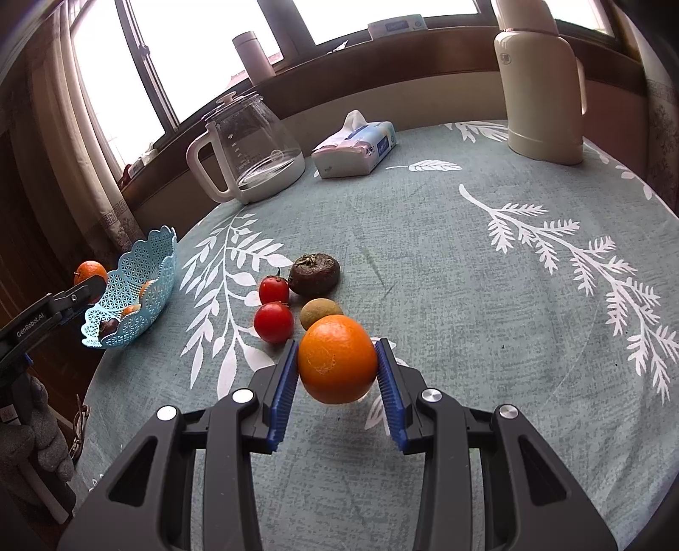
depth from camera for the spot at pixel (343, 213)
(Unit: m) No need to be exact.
around 0.28 m
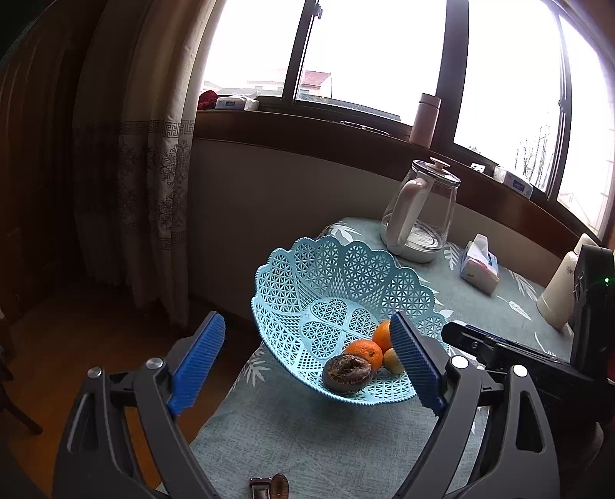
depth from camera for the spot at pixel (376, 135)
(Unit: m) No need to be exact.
around 0.57 m
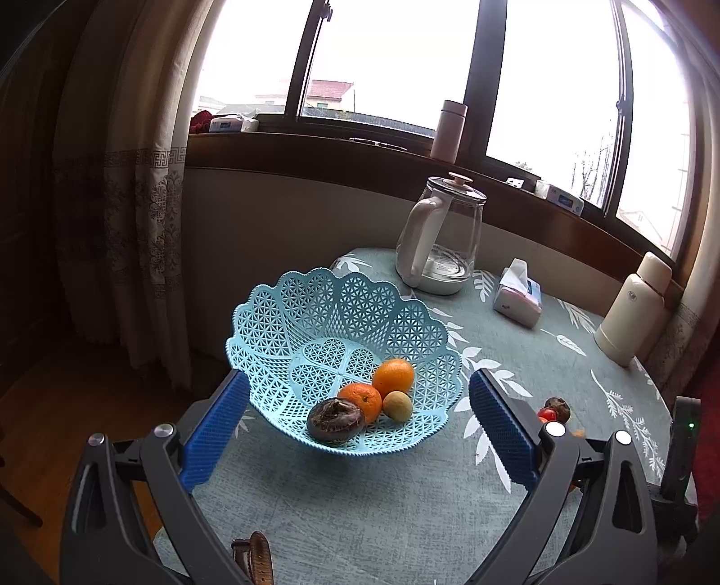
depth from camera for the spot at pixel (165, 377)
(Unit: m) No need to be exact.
around 0.95 m
